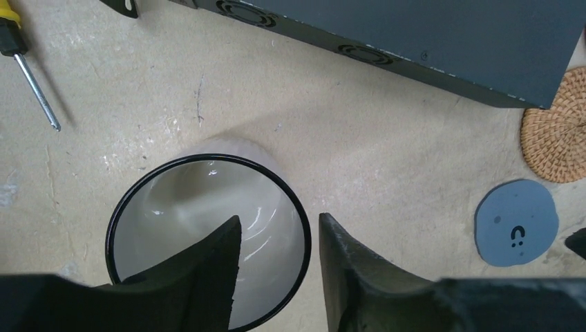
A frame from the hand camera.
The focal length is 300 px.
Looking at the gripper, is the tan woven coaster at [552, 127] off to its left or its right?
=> right
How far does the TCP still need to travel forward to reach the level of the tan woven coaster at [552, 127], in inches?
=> roughly 4.4 in
